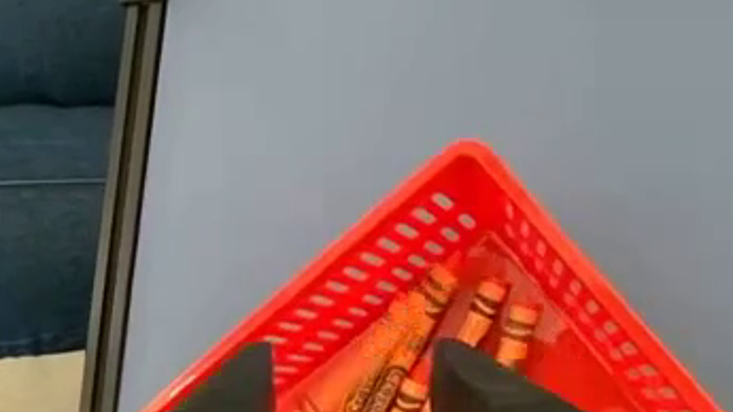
[INFO] the red tray located at <566, 372> left-right relation to gripper: Right
[INFO] the red tray located at <566, 372> depth along approach from the jaw tips: 10.1 cm
